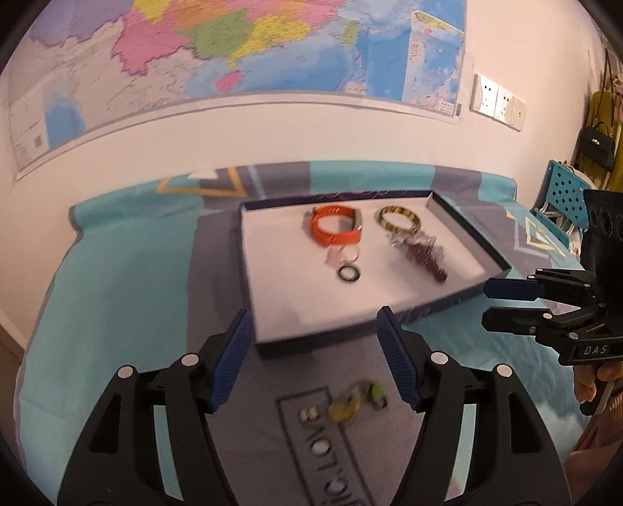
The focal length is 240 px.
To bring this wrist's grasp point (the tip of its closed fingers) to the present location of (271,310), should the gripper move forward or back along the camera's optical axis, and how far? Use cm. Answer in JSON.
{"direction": "forward", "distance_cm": 7.0}

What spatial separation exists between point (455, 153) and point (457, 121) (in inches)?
2.87

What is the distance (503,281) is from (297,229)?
0.229 metres

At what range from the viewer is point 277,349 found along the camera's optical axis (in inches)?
6.24

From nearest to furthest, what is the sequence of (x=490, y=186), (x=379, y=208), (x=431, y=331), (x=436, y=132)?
(x=431, y=331) < (x=379, y=208) < (x=436, y=132) < (x=490, y=186)

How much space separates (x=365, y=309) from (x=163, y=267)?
21.9 centimetres

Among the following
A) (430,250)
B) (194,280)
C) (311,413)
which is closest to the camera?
(311,413)

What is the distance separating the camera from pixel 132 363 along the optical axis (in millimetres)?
143

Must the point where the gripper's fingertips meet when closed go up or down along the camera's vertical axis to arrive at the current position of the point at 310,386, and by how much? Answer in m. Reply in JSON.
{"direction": "down", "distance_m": 0.064}

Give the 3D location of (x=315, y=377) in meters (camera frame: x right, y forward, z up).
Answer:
(0.002, 0.161, -0.094)

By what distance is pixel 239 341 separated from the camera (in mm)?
96

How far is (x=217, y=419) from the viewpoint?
127 mm

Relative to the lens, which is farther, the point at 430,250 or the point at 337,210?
the point at 337,210

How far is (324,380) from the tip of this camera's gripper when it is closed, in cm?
6.8

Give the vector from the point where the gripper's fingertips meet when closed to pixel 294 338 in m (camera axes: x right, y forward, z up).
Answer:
(-0.013, 0.023, -0.024)

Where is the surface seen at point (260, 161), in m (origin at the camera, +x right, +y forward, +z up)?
(-0.081, 0.341, 0.135)

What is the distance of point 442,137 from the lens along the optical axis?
38.6 cm

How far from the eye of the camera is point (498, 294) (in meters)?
0.161

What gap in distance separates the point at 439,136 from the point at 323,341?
17.03 inches

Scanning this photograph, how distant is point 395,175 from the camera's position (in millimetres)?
393

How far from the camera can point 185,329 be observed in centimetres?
17.8

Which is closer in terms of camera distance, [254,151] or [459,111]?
[254,151]

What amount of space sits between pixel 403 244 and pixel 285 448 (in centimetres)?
24.4

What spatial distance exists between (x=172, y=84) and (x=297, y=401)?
389 mm

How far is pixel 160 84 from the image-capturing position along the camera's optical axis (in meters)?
0.219

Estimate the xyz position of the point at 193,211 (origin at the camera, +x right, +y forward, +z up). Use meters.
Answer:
(-0.180, 0.324, 0.059)
